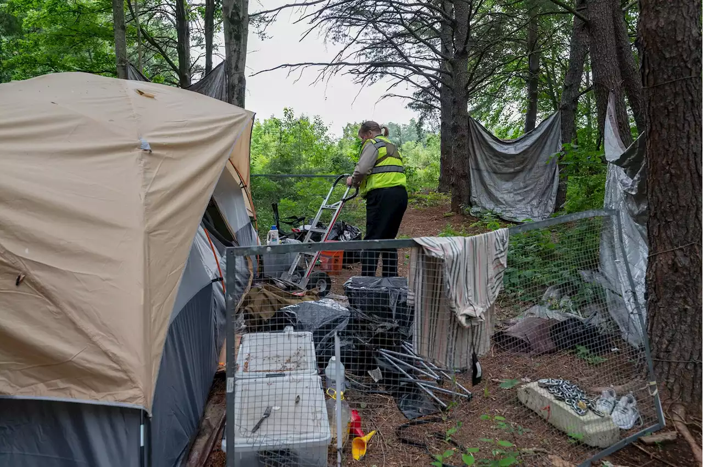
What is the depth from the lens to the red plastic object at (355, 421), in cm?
260.2
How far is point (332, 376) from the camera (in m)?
2.883
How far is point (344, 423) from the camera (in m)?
2.600
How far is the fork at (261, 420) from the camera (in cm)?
227.0
